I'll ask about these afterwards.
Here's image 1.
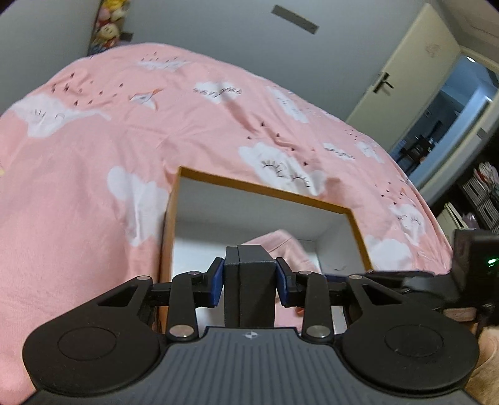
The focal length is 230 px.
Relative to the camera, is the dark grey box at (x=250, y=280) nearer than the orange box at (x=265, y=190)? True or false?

True

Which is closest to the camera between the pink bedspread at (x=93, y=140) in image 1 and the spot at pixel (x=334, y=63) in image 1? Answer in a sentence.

I'd say the pink bedspread at (x=93, y=140) in image 1.

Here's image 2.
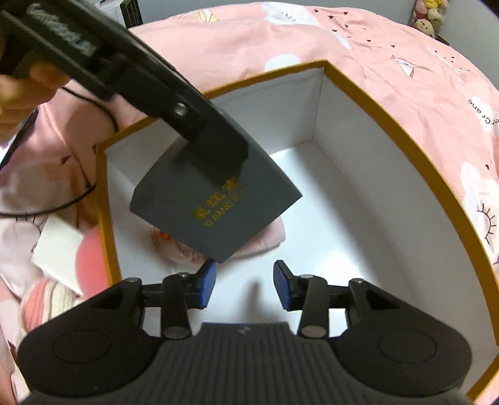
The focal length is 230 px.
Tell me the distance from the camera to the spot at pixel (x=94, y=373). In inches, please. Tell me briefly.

Somewhere near 1.3 in.

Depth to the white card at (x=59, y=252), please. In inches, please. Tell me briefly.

Approximately 8.5 in.

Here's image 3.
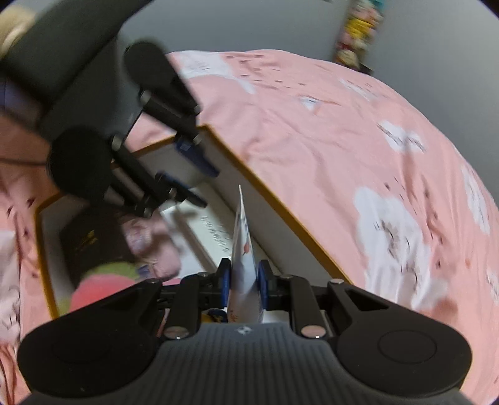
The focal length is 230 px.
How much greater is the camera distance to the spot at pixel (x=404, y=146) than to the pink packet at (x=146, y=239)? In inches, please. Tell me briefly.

Around 10.8 in deeper.

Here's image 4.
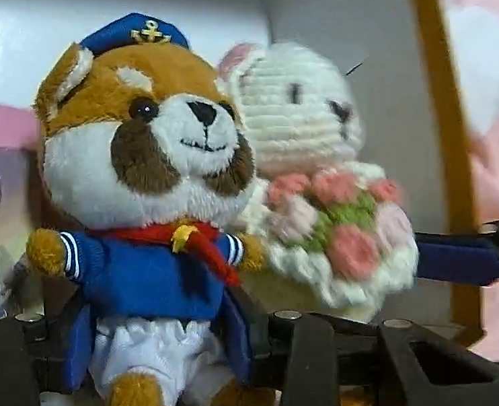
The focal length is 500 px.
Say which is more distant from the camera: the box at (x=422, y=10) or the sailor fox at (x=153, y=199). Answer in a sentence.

I think the box.

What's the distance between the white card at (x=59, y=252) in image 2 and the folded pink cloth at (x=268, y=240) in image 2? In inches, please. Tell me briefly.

Roughly 9.9 in in a straight line.

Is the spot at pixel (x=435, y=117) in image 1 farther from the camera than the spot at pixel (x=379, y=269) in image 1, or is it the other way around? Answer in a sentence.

My answer is the spot at pixel (x=435, y=117) in image 1.

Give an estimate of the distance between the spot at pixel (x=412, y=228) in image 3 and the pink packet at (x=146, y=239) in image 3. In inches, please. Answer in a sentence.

It comes to 16.0 in.

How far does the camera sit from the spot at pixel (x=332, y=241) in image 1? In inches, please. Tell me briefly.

16.4 in or so.

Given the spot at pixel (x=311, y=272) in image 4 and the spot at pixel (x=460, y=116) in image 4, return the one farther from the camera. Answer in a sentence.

The spot at pixel (x=460, y=116) in image 4 sits farther back.

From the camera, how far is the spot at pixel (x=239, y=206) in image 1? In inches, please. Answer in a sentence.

It's about 13.6 in away.

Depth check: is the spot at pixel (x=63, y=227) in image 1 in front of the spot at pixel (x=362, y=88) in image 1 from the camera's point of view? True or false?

True

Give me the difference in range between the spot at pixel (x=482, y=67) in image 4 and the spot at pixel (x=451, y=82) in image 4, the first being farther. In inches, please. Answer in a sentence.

I'd say 5.2 in.

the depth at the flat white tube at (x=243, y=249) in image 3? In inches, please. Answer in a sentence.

It's 5.0 in away.

